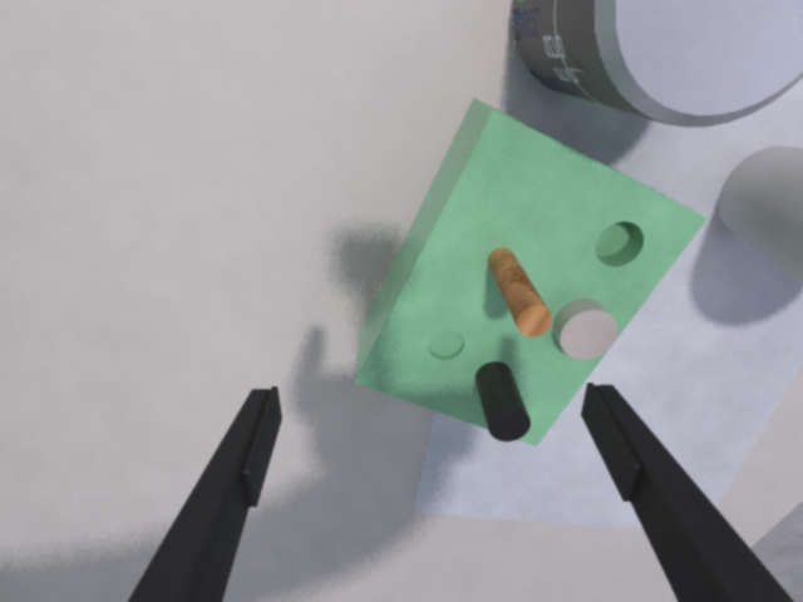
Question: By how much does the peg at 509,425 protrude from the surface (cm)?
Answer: 3.8 centimetres.

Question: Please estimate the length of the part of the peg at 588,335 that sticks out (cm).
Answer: 1.2 centimetres.

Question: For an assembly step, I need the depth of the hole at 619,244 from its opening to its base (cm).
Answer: 1.4 centimetres.

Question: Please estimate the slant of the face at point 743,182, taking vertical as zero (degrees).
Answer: 6°.

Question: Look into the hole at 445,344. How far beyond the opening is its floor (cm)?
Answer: 0.4 centimetres.

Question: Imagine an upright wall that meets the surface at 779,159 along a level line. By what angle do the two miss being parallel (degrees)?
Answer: 6°.

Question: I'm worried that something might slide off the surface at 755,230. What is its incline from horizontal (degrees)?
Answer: 84°.

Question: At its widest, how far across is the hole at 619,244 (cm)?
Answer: 2.2 centimetres.

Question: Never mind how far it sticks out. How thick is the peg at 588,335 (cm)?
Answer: 2.7 centimetres.

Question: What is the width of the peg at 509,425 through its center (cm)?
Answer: 2.0 centimetres.

